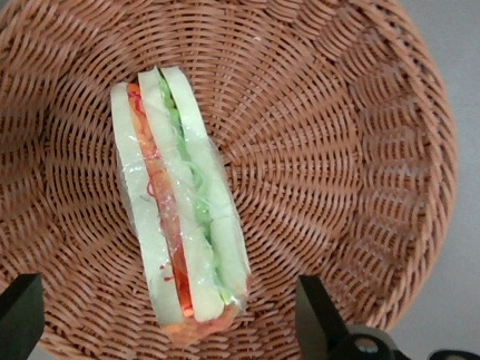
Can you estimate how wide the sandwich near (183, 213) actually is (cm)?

5.1 centimetres

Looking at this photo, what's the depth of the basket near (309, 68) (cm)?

27.8 centimetres

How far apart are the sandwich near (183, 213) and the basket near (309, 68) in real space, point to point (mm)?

132 millimetres

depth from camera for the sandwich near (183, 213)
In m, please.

0.208 metres

